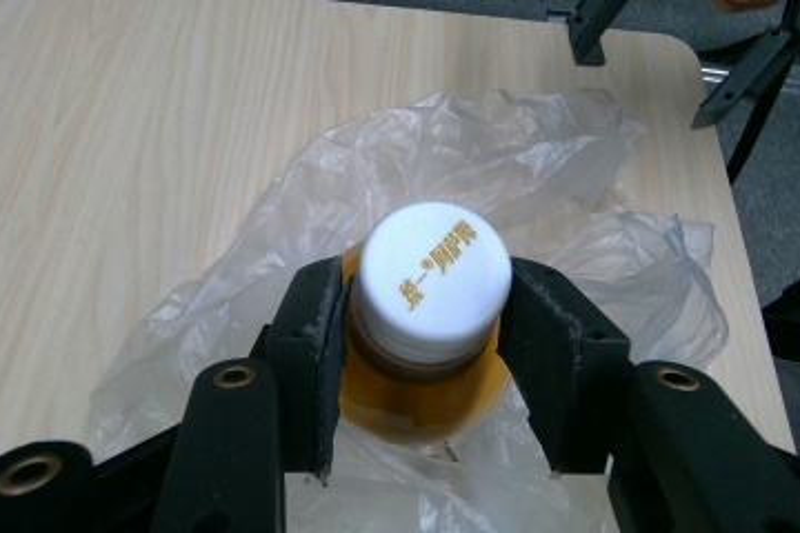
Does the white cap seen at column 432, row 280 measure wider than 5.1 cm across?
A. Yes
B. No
B
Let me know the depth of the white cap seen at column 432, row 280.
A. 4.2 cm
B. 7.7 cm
B
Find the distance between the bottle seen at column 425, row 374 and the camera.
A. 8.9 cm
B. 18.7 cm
A
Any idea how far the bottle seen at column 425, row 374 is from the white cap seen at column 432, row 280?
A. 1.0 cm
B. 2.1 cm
B
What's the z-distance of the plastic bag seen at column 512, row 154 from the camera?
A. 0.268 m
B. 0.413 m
A
